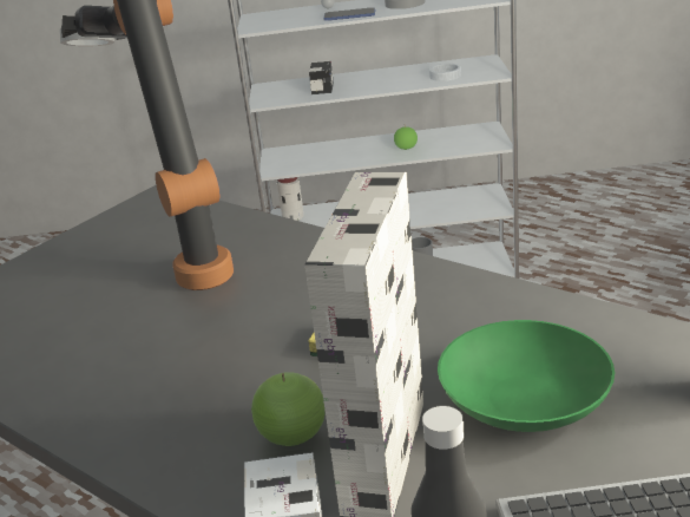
Please tell me the depth of the box at 368,342 as seen from the camera.
(A) 51.2 centimetres
(B) 127.1 centimetres
(C) 80.7 centimetres
(D) 32.5 centimetres
(C) 80.7 centimetres
Straight-line distance, the box at 368,342 to pixel 576,355?
(A) 18.6 centimetres
(B) 9.0 centimetres
(C) 38.2 centimetres
(D) 78.7 centimetres
(C) 38.2 centimetres
Pixel 658,390 — depth?
(A) 25.5 centimetres
(B) 52.0 centimetres
(C) 105.7 centimetres
(C) 105.7 centimetres
In terms of depth, which comes first from the camera: pixel 576,355 or pixel 221,217?
(A) pixel 221,217
(B) pixel 576,355
(B) pixel 576,355
Is pixel 308,466 or pixel 43,442 the nearer one?
(A) pixel 308,466
(B) pixel 43,442
(A) pixel 308,466
